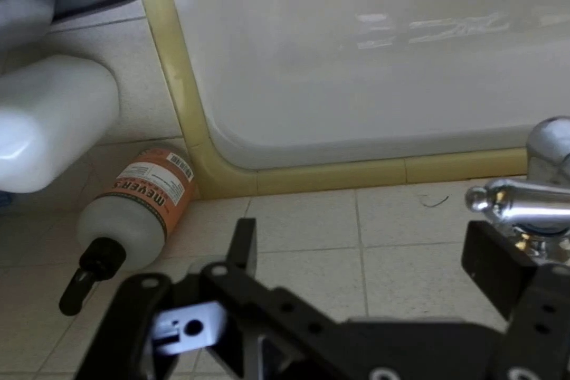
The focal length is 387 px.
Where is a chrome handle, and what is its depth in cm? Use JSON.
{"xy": [551, 203], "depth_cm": 16.8}
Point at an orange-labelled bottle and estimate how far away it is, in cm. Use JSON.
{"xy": [140, 207], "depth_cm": 30.1}
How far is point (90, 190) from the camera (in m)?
0.43
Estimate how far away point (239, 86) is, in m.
0.42
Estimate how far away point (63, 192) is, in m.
0.43
